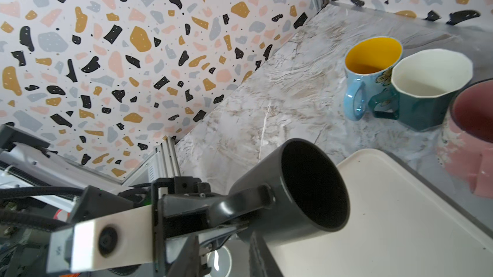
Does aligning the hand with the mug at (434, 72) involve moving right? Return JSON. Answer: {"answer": true}
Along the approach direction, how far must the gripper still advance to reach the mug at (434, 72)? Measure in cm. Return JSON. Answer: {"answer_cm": 23.6}
